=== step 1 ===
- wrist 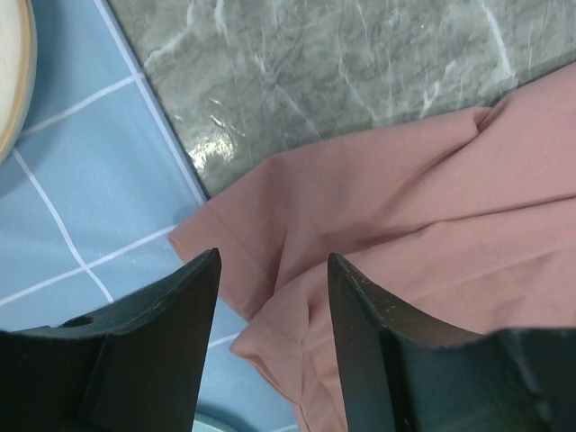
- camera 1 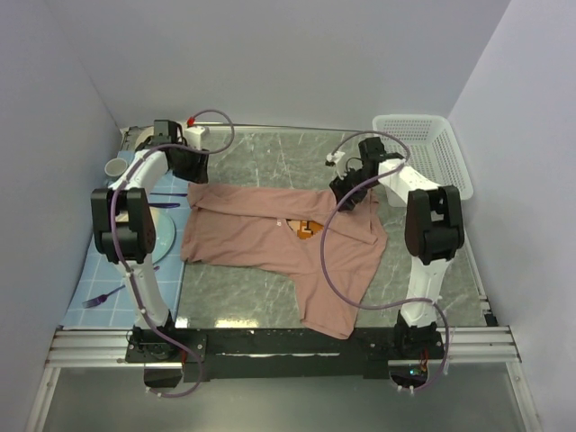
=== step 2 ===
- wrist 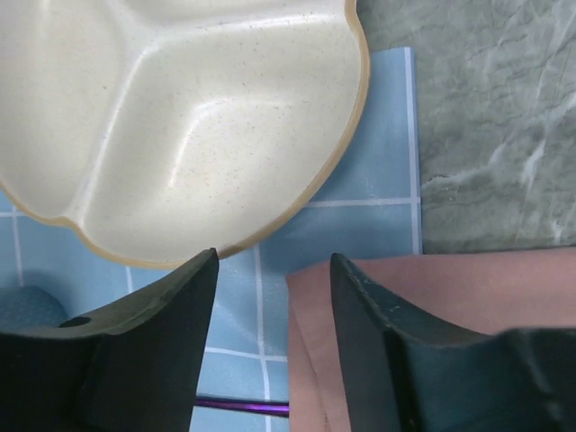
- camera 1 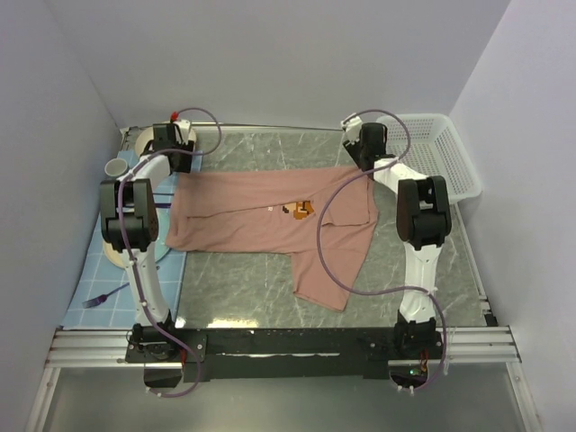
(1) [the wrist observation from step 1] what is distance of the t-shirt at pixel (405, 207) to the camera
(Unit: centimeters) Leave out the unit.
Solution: 22.2
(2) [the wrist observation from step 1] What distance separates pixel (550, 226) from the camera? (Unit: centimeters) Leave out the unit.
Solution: 23.0
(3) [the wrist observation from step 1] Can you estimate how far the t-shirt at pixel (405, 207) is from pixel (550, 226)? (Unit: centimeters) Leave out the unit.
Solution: 10.0
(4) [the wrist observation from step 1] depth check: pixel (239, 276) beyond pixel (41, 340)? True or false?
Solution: True.
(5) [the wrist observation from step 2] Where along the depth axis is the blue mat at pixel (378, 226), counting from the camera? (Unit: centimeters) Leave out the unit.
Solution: 17.4
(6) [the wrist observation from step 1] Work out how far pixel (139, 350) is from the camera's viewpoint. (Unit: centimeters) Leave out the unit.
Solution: 7.2
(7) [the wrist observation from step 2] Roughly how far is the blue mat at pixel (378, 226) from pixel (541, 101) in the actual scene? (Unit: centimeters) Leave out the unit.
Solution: 9.2
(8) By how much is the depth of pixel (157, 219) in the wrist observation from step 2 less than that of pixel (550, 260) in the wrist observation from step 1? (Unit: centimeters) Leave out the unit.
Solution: 5.8
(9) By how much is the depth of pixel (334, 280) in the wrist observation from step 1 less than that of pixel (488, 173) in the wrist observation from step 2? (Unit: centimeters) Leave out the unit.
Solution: 3.3
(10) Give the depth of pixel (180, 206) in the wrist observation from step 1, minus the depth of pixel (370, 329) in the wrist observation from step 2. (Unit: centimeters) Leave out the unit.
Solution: 12.9
